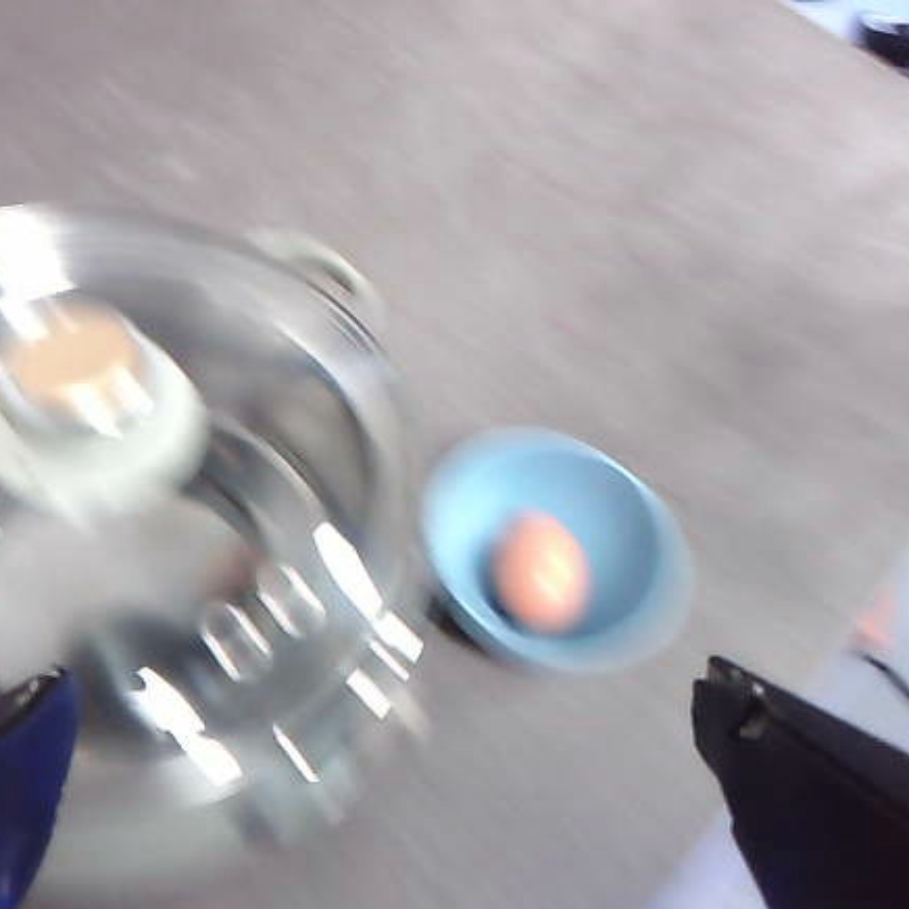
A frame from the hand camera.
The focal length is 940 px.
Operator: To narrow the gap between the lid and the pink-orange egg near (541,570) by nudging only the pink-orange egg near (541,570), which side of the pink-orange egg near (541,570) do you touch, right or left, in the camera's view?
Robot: Right
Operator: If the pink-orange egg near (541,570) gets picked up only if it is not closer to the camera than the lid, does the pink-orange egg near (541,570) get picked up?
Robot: Yes
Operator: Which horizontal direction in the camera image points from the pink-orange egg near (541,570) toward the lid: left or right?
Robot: Left
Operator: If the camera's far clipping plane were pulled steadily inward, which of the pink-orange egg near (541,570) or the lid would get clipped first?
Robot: The pink-orange egg
